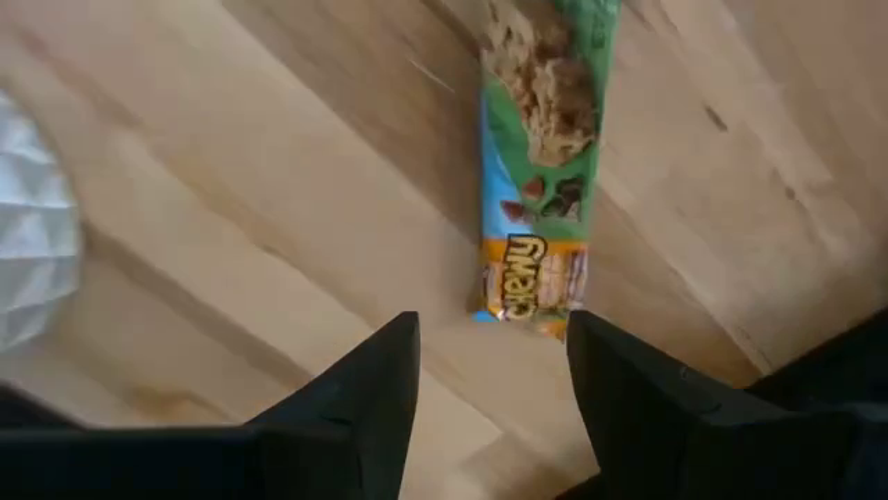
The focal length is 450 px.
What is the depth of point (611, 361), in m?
0.08
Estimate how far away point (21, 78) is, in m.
0.13
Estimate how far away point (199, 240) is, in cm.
15.7
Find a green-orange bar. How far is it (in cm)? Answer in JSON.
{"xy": [540, 165], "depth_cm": 13.1}
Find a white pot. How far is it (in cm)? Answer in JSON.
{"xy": [28, 238], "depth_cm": 12.9}
